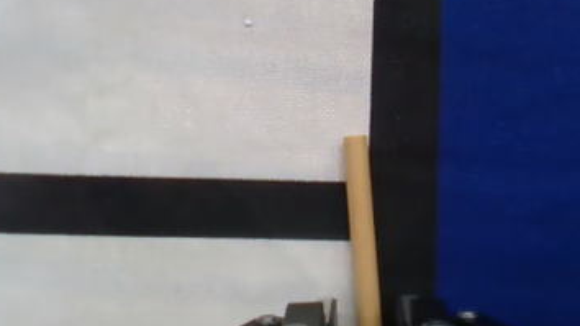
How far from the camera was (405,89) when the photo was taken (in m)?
0.275

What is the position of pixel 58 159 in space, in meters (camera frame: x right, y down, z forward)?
(-0.082, -0.002, 0.279)

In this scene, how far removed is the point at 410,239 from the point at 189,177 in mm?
84

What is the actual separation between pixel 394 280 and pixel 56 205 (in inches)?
4.85

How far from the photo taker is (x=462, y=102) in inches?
10.75

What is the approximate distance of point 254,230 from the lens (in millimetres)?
274

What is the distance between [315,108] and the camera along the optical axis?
10.85 inches

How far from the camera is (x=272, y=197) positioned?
0.900 feet

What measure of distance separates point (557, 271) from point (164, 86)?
0.525 feet

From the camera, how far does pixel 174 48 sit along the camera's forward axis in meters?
0.279

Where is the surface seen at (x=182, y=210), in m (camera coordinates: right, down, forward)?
(-0.038, 0.017, 0.275)

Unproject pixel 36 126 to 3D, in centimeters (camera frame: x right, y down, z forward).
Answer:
(-9.0, -1.3, 28.0)

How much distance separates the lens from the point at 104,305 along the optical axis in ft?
0.900

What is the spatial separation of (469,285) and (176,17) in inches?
5.79

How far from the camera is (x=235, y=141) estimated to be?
0.906 ft

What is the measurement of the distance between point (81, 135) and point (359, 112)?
0.101 meters

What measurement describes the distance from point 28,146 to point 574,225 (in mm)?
201

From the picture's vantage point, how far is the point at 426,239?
10.65 inches
